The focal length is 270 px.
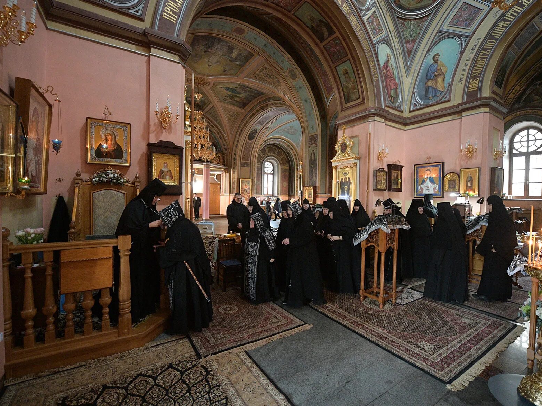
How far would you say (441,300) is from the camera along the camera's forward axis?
515 centimetres

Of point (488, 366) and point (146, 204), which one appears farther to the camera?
point (146, 204)

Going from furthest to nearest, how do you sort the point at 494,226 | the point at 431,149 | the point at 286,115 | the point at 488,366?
the point at 286,115
the point at 431,149
the point at 494,226
the point at 488,366

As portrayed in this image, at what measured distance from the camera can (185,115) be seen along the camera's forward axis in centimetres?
788

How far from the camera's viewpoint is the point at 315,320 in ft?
14.5

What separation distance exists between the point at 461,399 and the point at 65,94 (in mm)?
7625

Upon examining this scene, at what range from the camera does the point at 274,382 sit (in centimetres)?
292

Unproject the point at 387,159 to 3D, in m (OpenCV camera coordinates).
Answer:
(4.96, -1.86, 11.28)

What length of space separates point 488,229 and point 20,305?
7.58m

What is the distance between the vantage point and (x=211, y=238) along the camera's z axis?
6.72 metres

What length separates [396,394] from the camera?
2.72m

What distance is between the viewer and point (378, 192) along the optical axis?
10.9 m

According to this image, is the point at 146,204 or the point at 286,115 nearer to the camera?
the point at 146,204

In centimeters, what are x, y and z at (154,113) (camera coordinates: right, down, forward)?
(-255, -196, 599)

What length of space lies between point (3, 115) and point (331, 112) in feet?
41.1

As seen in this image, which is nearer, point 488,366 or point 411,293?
point 488,366

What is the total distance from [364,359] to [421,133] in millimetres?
10828

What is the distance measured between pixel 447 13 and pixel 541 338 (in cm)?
1182

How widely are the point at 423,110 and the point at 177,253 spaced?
11775mm

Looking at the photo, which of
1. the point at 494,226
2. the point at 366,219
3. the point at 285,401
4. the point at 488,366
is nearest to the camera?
the point at 285,401

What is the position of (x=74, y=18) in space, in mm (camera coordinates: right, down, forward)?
(-3798, -3586, 5340)

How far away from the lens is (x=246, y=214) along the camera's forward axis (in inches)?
276

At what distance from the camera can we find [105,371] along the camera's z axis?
311cm
